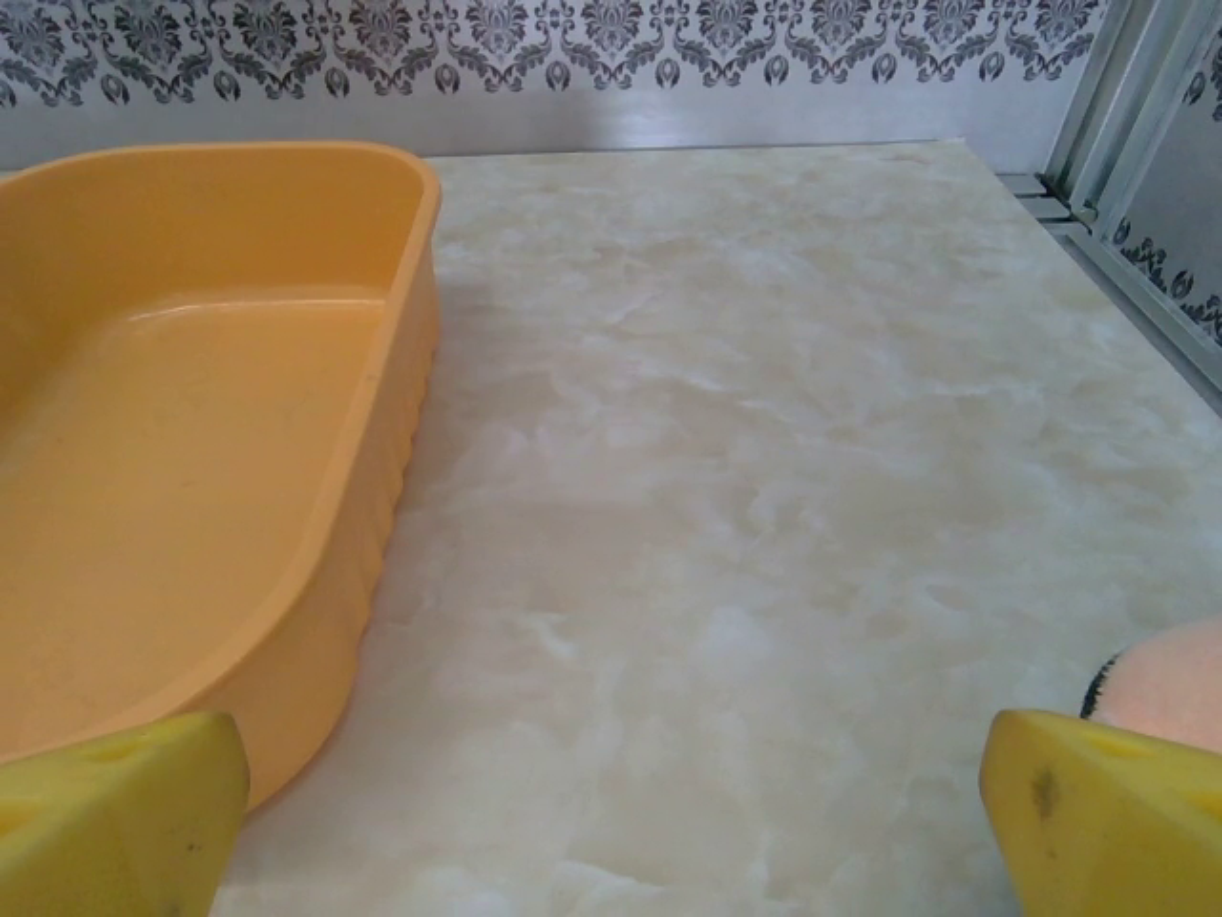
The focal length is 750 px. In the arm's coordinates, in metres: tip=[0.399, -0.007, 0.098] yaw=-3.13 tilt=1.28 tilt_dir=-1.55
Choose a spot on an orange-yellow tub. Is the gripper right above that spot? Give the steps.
Orange-yellow tub: at (218, 310)
Where the gripper would land: below the image
Gap right in the image ≈ -0.165 m
Gap up in the image ≈ 0.229 m
Image right, in the arm's axes = (cos(yaw), sin(yaw)) = (cos(-3.13), sin(-3.13)) = (-1.000, -0.012)
Image up, in the arm's axes = (-sin(yaw), cos(yaw)) = (0.012, -1.000)
Move = gap right × image right + gap up × image up = -0.165 × (-1.000, -0.012) + 0.229 × (0.012, -1.000) = (0.168, -0.227) m
Goal = tip + move = (0.399, -0.007) + (0.168, -0.227) = (0.567, -0.234) m
Length of the move = √(0.168² + (-0.227)²) = 0.282 m
Lined up (within 0.02 m)? 0.282 ≥ 0.02, so no
